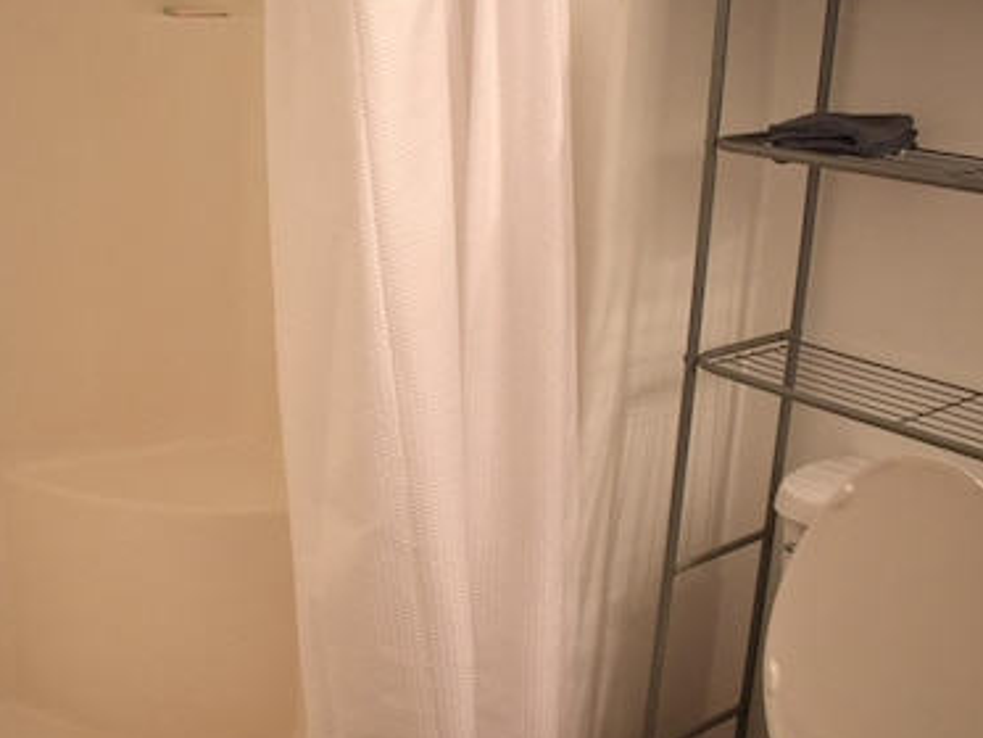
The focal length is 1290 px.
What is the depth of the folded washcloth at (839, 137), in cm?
149.6
